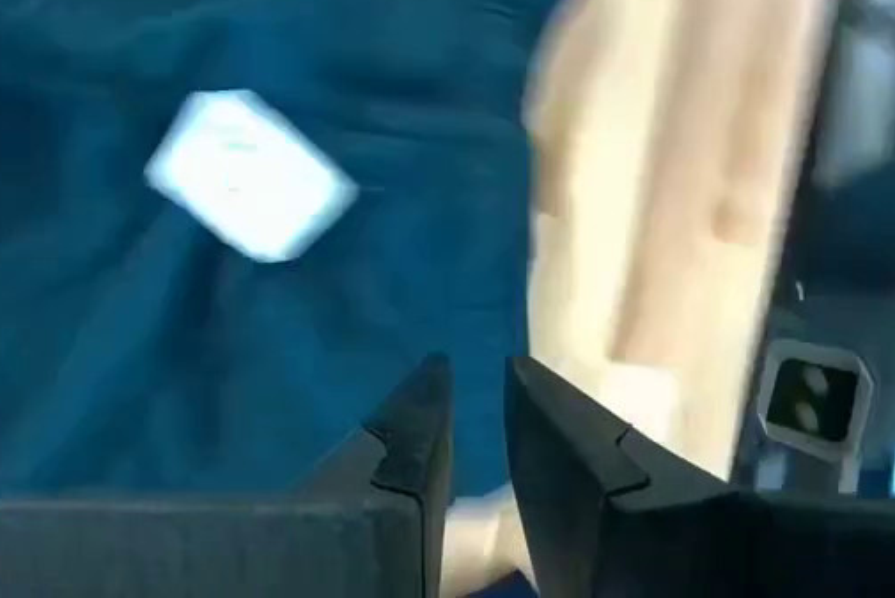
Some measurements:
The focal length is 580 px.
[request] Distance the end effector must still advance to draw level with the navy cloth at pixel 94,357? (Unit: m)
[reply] 0.065 m
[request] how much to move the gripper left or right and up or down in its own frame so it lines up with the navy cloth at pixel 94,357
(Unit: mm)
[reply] left: 117 mm / down: 28 mm
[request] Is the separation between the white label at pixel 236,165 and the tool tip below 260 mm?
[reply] yes
